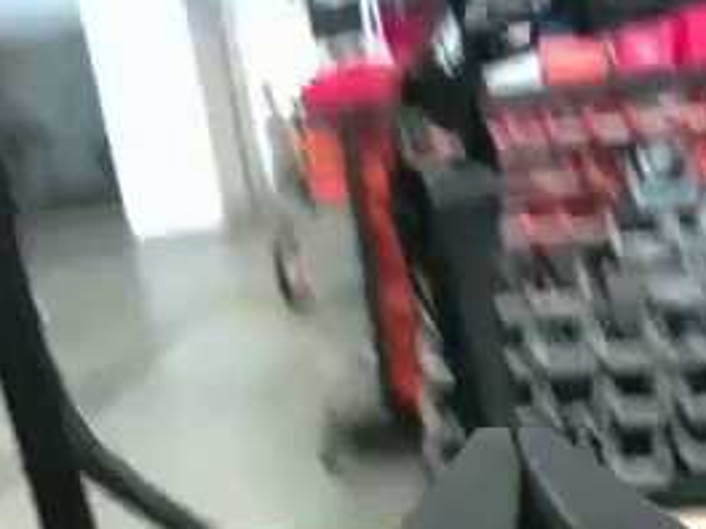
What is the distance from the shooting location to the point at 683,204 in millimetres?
2133

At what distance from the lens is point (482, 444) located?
0.311ft

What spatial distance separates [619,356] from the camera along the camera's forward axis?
2306 mm

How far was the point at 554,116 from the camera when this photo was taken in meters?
2.215

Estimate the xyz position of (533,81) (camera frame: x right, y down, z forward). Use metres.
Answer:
(0.467, -0.466, 2.195)

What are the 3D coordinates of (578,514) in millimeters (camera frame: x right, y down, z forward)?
(21, 23, 75)

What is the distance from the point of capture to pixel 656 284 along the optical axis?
7.285 ft

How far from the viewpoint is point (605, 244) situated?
225.1 centimetres

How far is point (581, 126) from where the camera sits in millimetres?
2196

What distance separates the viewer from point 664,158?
213.1 centimetres

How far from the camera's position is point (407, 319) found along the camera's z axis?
8.994 feet

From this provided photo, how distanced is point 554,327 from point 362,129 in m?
0.823

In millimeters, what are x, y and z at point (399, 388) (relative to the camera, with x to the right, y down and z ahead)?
(163, 416, 2849)

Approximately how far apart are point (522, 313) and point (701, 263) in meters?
0.506
